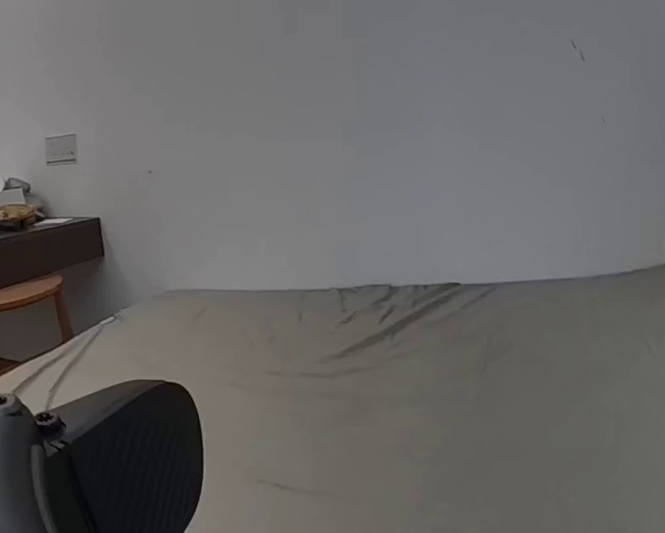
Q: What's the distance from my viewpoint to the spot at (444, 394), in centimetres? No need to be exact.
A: 79 centimetres
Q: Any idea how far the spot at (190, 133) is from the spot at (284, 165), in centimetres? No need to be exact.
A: 34 centimetres
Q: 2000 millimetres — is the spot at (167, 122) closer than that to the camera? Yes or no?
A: yes
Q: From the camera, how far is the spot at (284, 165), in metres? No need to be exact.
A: 1.42 metres
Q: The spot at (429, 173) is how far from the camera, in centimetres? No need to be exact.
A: 131 centimetres
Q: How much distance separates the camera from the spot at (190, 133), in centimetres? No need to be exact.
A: 149 centimetres
